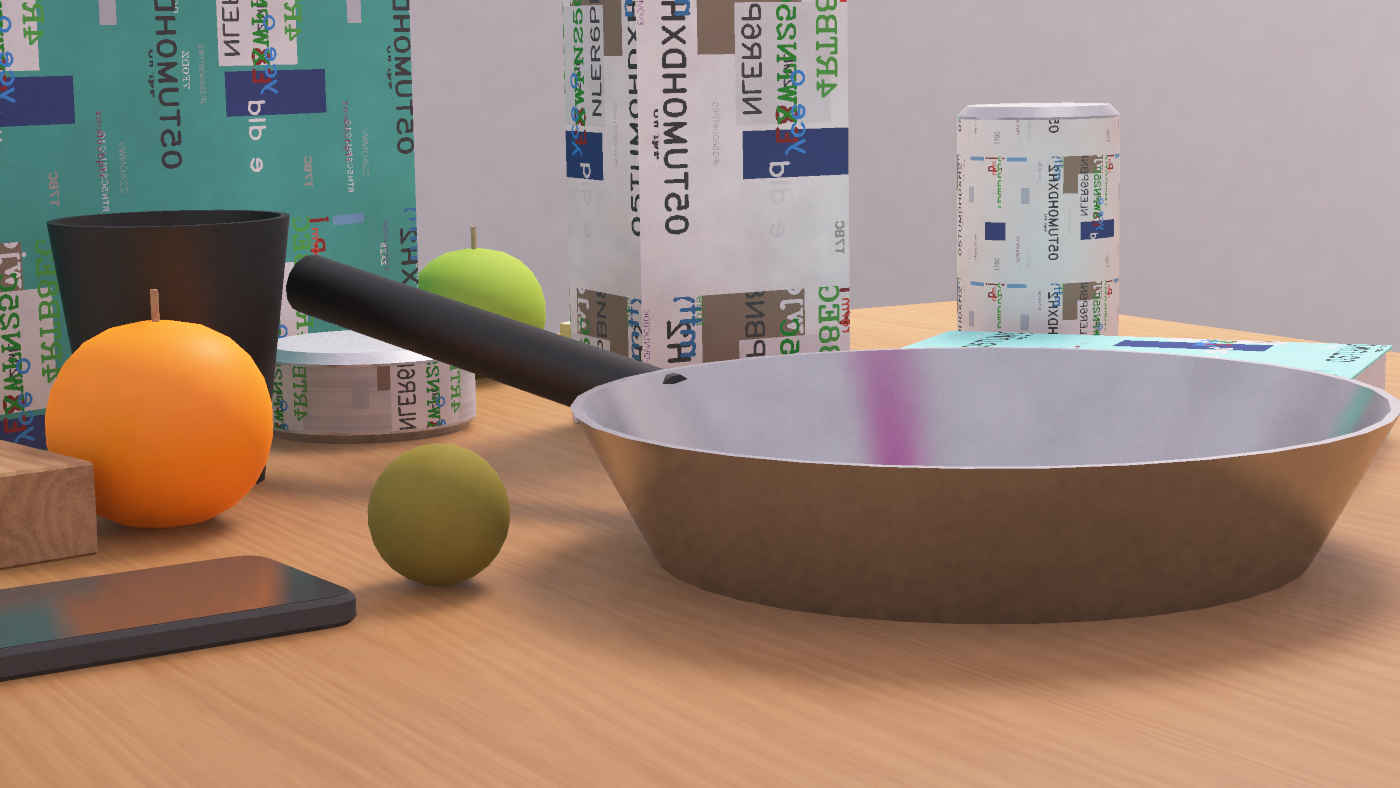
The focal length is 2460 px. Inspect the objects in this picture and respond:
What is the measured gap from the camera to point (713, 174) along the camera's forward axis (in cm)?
92.4

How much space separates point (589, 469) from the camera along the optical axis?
873mm

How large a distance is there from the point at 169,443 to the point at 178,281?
3.42 inches

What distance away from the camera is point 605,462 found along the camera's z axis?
0.694 metres

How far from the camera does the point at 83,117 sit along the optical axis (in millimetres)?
935

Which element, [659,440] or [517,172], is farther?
[517,172]

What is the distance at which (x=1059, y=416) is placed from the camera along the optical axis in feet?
2.695

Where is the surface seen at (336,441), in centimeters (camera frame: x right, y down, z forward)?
(-13.9, 1.8, 93.7)

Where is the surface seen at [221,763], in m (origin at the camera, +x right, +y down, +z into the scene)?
(-0.102, 0.079, 0.522)

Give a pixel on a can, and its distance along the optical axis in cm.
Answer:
[1038, 218], 97.6 cm

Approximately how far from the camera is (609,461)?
68.6 cm

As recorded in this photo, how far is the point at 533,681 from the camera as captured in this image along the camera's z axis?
585 millimetres

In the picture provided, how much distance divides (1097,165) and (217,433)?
394 millimetres

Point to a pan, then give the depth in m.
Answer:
(932, 417), 0.828 m

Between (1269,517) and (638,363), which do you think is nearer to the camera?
(1269,517)

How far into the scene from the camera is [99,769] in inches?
20.45

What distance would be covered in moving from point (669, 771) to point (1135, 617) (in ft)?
0.578

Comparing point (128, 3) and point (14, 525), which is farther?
point (128, 3)

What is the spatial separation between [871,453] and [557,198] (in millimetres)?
3937
